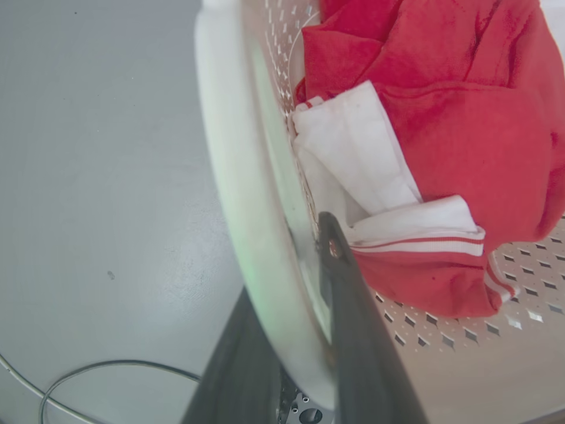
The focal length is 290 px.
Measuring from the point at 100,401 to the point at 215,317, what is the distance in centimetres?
26.9

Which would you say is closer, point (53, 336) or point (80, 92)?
point (80, 92)

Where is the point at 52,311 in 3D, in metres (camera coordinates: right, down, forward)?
(-0.355, 0.153, 0.472)

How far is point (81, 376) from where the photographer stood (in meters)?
0.50

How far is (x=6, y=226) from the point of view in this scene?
44.3cm

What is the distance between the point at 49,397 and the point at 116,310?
23.1 cm

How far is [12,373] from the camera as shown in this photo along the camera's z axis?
0.51m

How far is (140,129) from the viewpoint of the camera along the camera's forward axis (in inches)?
15.53

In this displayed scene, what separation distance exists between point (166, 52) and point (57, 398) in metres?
0.59

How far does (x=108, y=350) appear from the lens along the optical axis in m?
0.49

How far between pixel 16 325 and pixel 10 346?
4.7 cm

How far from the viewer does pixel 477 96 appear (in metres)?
0.15

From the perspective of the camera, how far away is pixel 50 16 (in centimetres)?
37.6

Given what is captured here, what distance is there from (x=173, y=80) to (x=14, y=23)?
0.22 meters

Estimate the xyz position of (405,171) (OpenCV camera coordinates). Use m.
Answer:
(0.073, -0.024, 0.164)

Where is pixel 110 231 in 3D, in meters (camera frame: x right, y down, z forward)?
(-0.243, 0.027, 0.433)

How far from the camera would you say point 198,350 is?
18.74 inches

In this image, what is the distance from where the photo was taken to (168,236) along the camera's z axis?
0.43 metres

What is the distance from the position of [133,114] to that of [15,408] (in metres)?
0.57

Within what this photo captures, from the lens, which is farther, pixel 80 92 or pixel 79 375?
pixel 79 375
